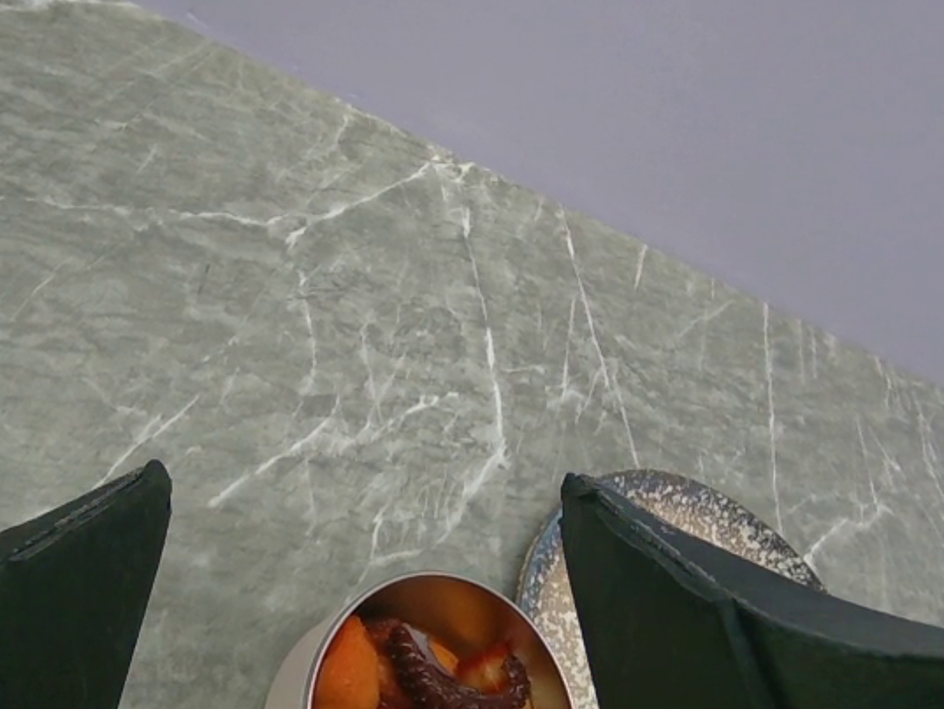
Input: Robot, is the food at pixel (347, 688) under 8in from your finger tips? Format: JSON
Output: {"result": true}
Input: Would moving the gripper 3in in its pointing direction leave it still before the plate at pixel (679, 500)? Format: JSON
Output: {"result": true}
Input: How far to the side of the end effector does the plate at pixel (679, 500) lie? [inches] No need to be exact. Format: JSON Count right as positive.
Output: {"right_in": 7}
